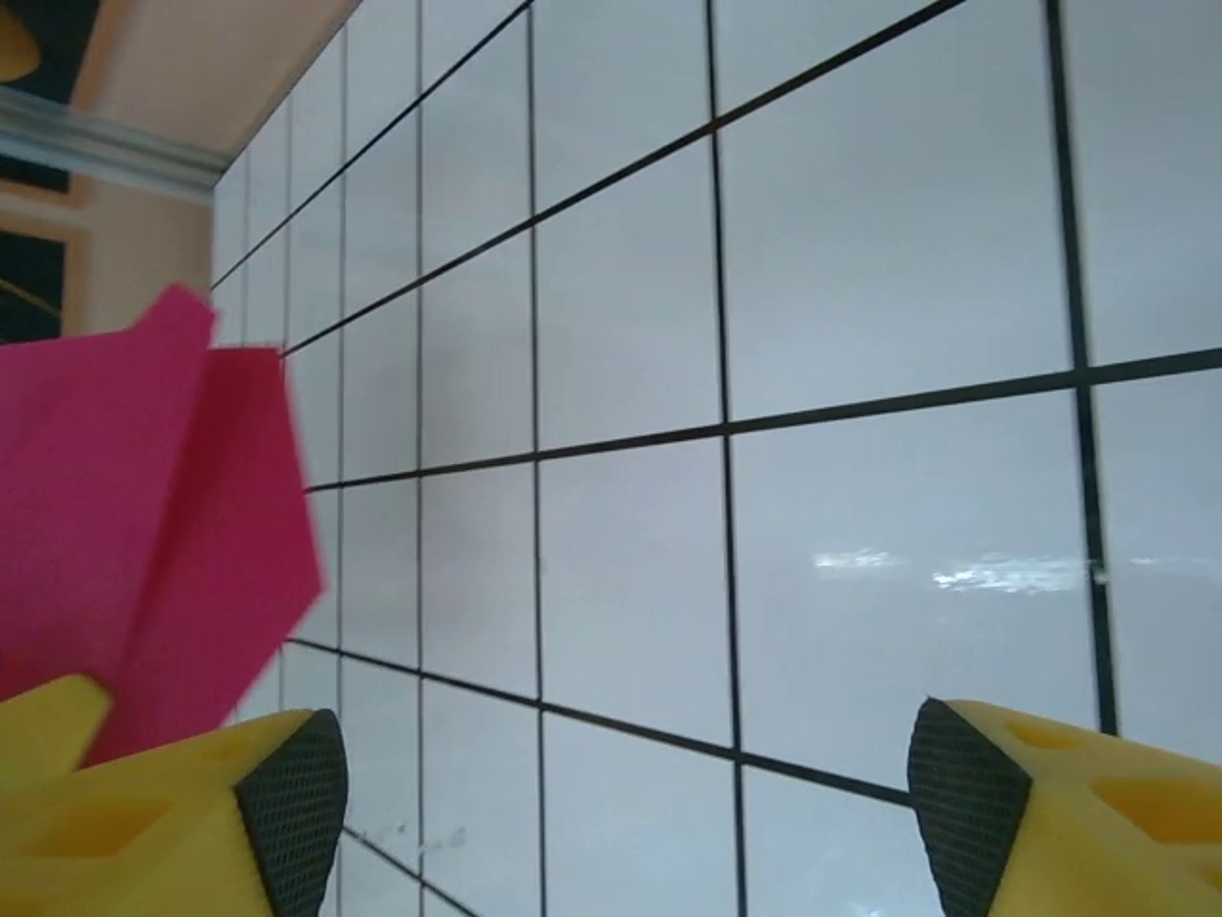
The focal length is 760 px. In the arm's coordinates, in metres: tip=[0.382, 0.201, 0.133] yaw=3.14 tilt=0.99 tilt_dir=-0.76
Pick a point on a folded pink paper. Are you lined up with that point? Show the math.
Folded pink paper: pixel (172, 516)
Where the gripper would land, going straight down: (1014, 660)
Error right in the image ≈ -0.208 m
Error up in the image ≈ 0.043 m
Image right, in the arm's axes = (cos(yaw), sin(yaw)) = (cos(3.14), sin(3.14)) = (-1.000, 0.002)
Image up, in the arm's axes = (-sin(yaw), cos(yaw)) = (-0.002, -1.000)
Move = error right × image right + error up × image up = -0.208 × (-1.000, 0.002) + 0.043 × (-0.002, -1.000) = (0.208, -0.043) m
Goal = tip + move = (0.382, 0.201) + (0.208, -0.043) = (0.590, 0.158) m
Length of the move = √(0.208² + (-0.043)²) = 0.212 m
Lined up (within 0.02 m)? 0.212 ≥ 0.02, so no
